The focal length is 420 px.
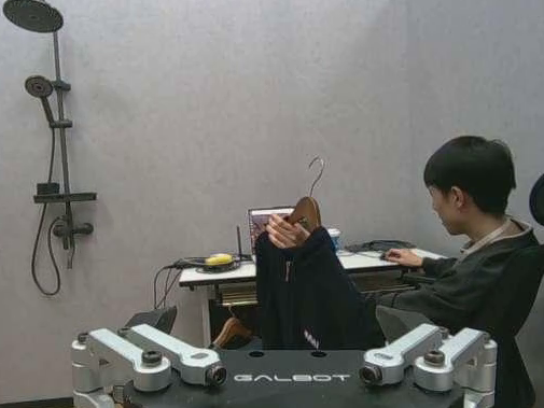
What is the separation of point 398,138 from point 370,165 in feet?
0.701

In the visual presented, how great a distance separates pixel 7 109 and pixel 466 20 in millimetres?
2158

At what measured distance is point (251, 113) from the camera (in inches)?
87.27

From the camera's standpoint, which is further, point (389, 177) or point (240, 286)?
point (389, 177)

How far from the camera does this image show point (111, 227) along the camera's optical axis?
213.7 cm

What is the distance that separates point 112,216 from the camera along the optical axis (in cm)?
213.7

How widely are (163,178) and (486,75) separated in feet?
4.998

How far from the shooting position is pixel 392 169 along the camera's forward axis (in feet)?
7.634

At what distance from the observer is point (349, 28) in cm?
227.1

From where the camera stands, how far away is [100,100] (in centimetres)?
211.3

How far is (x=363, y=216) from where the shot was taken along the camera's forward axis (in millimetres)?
2315

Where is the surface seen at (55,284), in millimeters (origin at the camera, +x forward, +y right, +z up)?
(2105, -1112, -414)

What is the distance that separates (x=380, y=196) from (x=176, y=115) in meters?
1.172

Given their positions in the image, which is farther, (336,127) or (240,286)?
(336,127)

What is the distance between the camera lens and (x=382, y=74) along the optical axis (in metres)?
2.303

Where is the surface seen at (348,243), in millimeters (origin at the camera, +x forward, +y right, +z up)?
(2307, 414, -217)

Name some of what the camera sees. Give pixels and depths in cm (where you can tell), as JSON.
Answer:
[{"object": "bench", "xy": [240, 272], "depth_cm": 177.7}, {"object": "garment", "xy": [311, 294]}]
